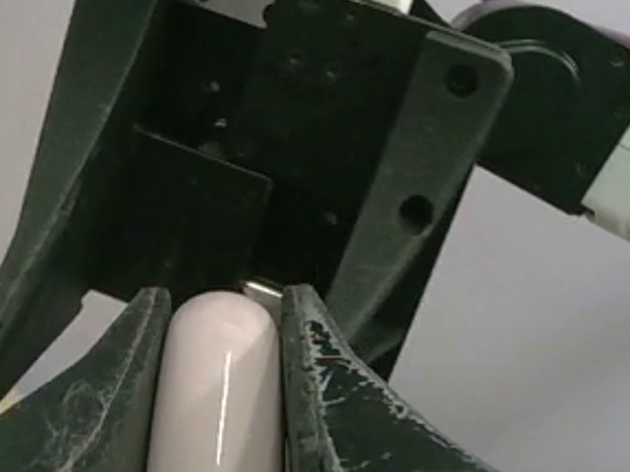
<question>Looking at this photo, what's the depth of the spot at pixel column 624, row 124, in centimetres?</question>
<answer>28.7cm</answer>
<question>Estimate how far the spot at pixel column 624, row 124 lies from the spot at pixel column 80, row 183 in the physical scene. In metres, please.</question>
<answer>0.186m</answer>
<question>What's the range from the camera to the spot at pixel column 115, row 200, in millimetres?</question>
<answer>212mm</answer>
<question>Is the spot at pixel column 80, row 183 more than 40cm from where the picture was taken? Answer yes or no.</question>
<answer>No</answer>
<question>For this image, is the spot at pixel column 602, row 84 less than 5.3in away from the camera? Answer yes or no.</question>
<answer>No</answer>
